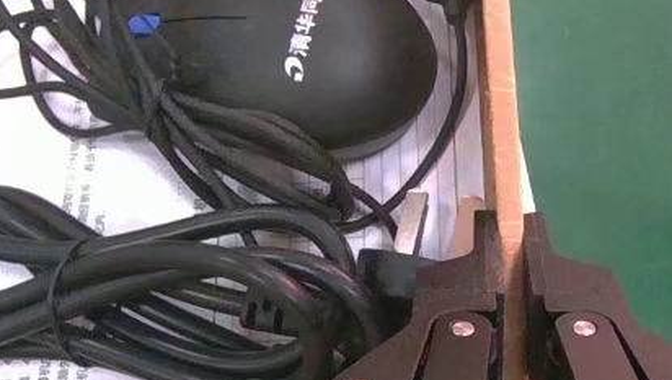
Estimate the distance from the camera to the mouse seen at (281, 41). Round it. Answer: From the lens, the mouse seen at (281, 41) is about 23 centimetres away.
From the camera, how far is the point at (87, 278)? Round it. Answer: From the viewpoint of this photo, the point at (87, 278) is 20 centimetres away.
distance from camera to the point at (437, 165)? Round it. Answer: Relative to the camera, the point at (437, 165) sits at a depth of 24 centimetres.
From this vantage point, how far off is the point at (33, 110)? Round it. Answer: The point at (33, 110) appears at a camera distance of 26 centimetres.
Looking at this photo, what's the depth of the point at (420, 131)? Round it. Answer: The camera is separated from the point at (420, 131) by 24 centimetres.
